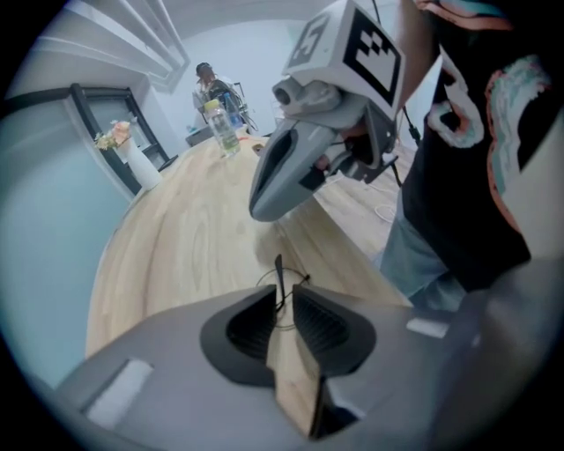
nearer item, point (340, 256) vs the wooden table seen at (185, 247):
point (340, 256)
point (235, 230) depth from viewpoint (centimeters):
19.7
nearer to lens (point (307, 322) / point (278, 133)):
point (307, 322)
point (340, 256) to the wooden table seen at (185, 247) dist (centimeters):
24.6
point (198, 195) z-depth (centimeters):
30.3
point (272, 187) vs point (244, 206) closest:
point (272, 187)
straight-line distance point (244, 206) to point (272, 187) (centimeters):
12.2
